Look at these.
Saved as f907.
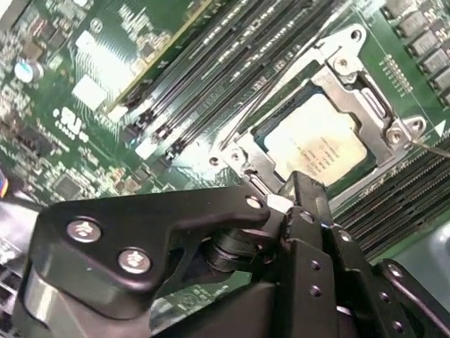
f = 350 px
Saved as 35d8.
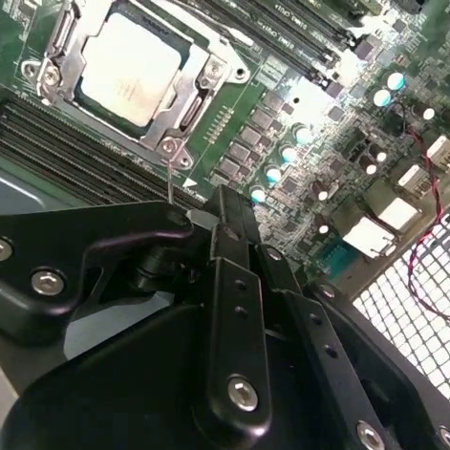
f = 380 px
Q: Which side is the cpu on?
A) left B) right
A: A) left
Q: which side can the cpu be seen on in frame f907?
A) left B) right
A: B) right
